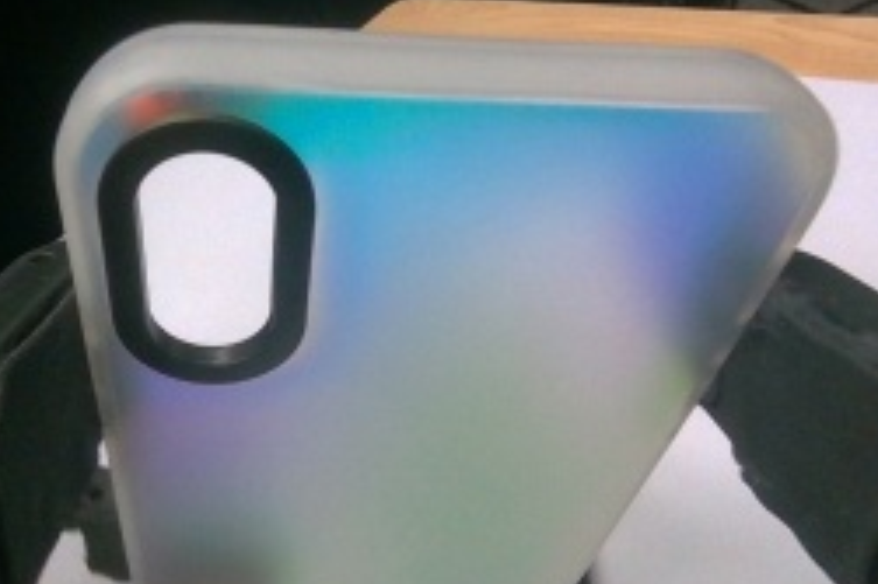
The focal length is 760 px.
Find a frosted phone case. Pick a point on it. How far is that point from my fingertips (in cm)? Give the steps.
Where the fingertips would meet: at (390, 281), depth ≈ 11.2 cm
Frosted phone case: at (550, 197), depth ≈ 6.5 cm
Ahead = object depth - fingertip depth = 6.5 - 11.2 = -4.7 cm
Right of the fingertips ≈ 1.0 cm
Down from the fingertips ≈ -1.0 cm
Straight-line distance = sqrt(ahead^2 + right^2 + down^2) = sqrt((-4.7)^2 + 1.0^2 + (-1.0)^2) = 4.9 cm
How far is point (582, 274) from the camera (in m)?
0.071
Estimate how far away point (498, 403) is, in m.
0.081
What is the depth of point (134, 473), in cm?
8.7
